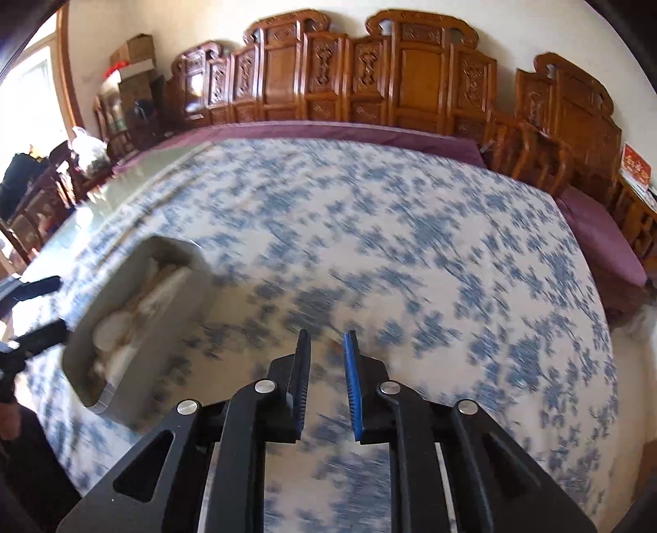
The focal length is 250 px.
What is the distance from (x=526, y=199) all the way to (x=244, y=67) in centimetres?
150.9

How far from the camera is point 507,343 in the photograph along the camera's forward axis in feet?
0.667

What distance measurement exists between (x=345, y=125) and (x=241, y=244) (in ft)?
3.178

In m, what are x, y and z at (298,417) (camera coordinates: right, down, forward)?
(-0.009, 0.043, 0.069)

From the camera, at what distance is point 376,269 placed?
0.276 metres

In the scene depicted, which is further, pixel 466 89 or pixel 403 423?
pixel 466 89

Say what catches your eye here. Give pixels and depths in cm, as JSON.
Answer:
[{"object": "tray", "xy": [123, 365], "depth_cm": 15.0}]

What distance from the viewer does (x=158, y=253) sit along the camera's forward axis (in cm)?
27.6

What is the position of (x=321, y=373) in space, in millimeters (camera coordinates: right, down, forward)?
(-5, 82, 203)

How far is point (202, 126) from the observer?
1327 millimetres

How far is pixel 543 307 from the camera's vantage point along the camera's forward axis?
22.4 centimetres

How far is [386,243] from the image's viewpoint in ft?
0.995

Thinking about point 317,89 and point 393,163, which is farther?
point 317,89

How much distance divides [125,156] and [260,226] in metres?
1.701

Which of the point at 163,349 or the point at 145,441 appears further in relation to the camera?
the point at 163,349

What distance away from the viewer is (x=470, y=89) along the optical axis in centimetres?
74.1

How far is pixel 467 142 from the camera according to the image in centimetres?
84.7

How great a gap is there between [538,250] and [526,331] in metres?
0.166
